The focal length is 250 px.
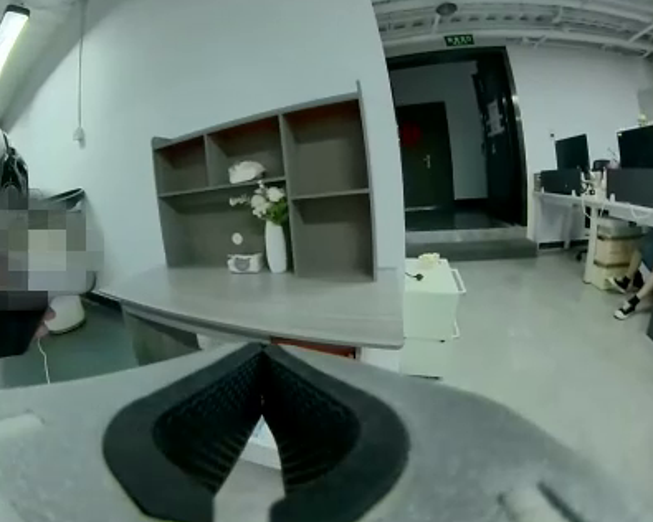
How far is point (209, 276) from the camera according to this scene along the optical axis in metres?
0.862

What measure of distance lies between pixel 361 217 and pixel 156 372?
32.01 inches

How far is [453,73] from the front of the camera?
121.84 inches

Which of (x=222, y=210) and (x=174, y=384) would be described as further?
(x=222, y=210)

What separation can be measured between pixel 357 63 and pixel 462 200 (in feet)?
11.813

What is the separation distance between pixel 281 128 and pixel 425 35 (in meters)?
2.962

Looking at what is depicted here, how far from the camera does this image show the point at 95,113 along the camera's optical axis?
989 millimetres

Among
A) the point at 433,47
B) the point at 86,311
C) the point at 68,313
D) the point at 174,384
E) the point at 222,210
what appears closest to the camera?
the point at 174,384

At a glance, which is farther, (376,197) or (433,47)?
(433,47)

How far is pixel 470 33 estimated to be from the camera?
6.593ft

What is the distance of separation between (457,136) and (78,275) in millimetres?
4343

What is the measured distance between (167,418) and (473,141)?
4404mm

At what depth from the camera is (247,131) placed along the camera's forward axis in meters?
0.794

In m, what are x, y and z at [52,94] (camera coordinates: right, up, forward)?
(-2.335, 1.413, 1.046)

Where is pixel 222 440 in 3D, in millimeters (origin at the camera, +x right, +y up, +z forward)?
(-36, -71, 82)

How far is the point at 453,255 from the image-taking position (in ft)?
10.200

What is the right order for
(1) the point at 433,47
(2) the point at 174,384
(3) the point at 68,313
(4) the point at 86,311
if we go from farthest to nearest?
(1) the point at 433,47 → (4) the point at 86,311 → (3) the point at 68,313 → (2) the point at 174,384

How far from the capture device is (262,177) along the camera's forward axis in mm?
834

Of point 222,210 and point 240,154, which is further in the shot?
point 222,210

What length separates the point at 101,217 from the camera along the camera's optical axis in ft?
3.926

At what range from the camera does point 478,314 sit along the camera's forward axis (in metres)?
1.742

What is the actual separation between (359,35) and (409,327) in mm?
1213

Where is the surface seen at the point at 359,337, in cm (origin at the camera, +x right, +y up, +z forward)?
(6.6, -14.9, 49.4)
